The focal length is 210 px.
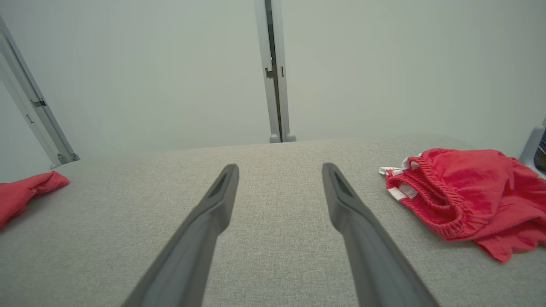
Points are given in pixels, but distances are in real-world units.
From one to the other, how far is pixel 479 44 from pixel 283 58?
656 mm

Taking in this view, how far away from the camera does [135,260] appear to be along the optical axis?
0.803 feet

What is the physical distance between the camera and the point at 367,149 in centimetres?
42.1

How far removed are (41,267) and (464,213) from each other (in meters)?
0.506

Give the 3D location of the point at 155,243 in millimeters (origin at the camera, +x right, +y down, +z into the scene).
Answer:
(-146, 114, 262)

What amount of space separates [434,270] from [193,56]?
2.818 feet

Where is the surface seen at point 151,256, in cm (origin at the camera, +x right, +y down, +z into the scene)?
(-14.3, 12.3, 24.7)

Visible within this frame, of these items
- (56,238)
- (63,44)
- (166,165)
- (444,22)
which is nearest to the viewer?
(56,238)

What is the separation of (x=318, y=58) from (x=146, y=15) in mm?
615

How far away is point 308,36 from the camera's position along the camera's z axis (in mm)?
706

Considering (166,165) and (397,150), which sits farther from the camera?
(166,165)

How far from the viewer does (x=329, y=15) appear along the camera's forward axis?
673 mm

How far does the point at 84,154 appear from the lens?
0.968 metres

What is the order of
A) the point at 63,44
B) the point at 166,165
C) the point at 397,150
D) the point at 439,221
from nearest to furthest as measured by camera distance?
the point at 439,221
the point at 397,150
the point at 166,165
the point at 63,44

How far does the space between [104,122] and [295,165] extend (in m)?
0.942

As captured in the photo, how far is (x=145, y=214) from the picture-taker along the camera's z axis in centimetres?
31.1

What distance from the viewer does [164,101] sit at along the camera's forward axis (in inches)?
33.27

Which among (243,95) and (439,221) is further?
(243,95)

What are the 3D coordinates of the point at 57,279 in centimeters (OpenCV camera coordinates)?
(-25.5, 14.9, 23.4)

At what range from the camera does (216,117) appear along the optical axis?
33.99 inches

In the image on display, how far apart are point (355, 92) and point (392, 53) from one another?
16.9 centimetres

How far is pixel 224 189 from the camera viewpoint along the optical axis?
0.295 ft
